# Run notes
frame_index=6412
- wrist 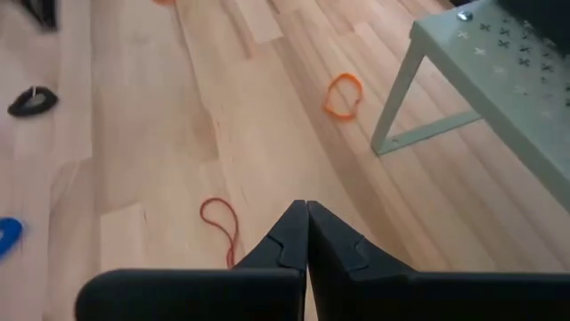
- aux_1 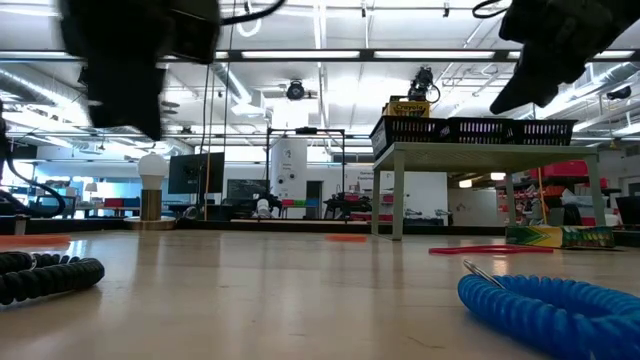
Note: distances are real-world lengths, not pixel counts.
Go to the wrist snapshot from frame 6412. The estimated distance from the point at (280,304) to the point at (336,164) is 27.7 centimeters.
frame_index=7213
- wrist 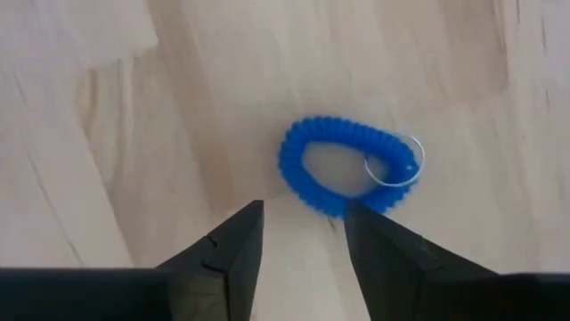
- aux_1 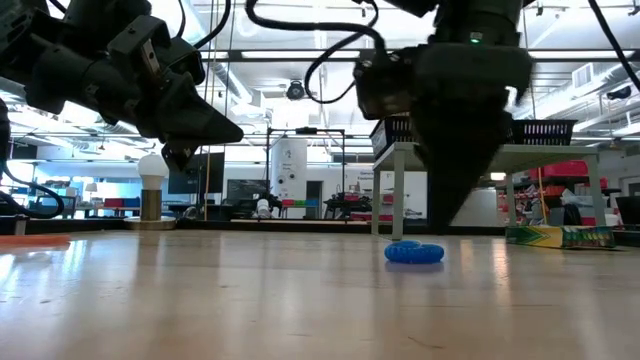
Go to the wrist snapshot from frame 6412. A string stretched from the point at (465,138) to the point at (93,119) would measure 44.1 centimeters.
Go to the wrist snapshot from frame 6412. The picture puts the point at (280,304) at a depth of 3.5 centimeters.
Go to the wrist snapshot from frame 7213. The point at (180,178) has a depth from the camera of 13.4 centimeters.
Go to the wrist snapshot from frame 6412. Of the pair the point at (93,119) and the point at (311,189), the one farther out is the point at (93,119).
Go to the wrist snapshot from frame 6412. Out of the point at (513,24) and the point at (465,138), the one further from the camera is the point at (465,138).
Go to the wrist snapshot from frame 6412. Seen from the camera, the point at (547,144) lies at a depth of 13.3 centimeters.
